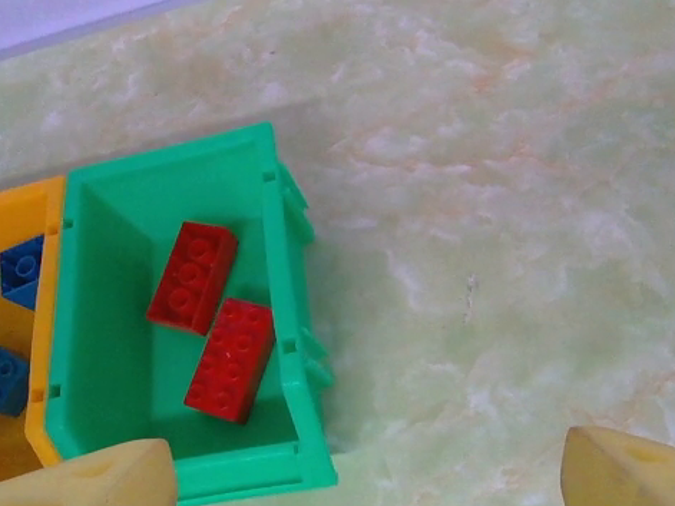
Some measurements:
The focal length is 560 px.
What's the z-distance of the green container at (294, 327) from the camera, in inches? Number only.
9.8

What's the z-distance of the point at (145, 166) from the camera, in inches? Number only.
12.0

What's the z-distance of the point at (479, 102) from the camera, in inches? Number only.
14.4

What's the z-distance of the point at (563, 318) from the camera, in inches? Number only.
11.8

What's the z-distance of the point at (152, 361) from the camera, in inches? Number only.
13.4

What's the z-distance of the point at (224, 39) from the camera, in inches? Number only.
17.3

